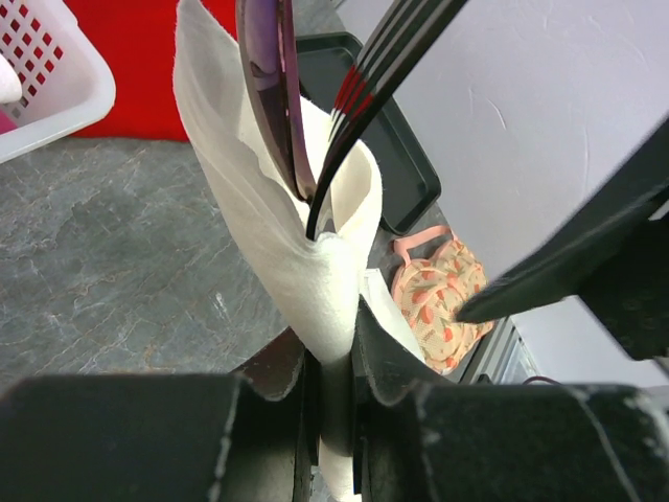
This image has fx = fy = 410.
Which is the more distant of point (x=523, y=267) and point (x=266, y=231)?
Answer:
point (x=523, y=267)
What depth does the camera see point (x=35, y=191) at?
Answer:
0.322 m
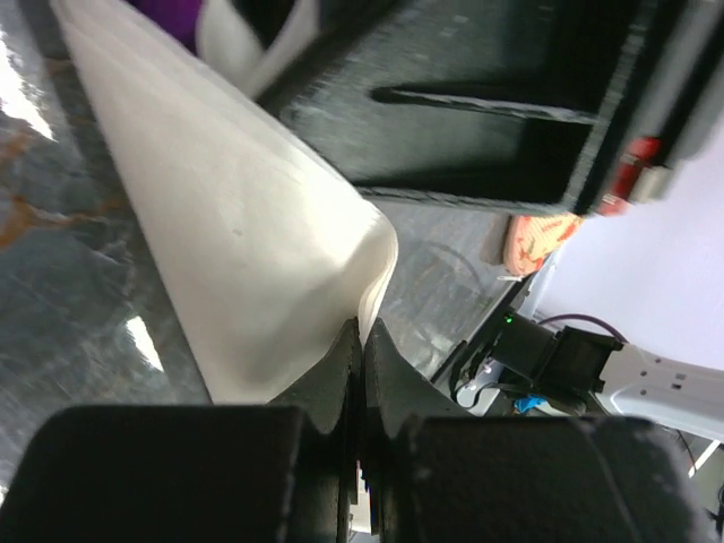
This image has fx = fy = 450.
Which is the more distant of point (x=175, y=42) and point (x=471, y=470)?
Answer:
point (x=175, y=42)
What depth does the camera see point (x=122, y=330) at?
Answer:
0.105 m
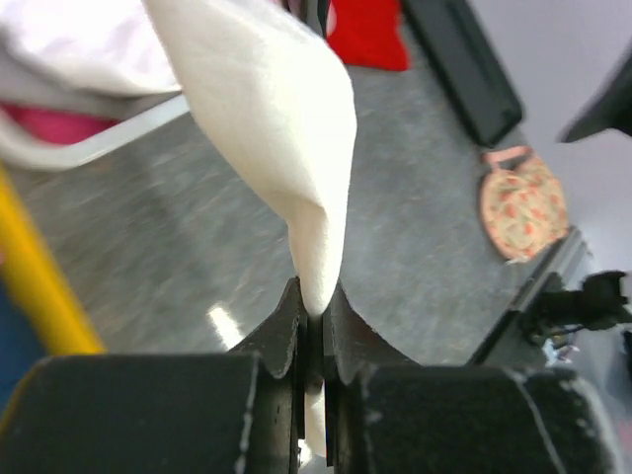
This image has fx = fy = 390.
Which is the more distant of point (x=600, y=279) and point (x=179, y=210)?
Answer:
point (x=600, y=279)
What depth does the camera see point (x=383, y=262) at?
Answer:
0.527 m
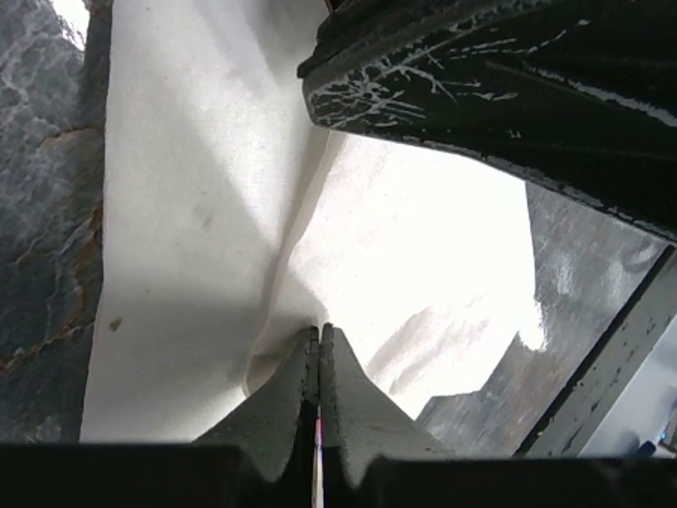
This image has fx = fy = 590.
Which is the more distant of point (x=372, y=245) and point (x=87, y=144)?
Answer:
point (x=372, y=245)
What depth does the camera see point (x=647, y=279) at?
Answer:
0.412 m
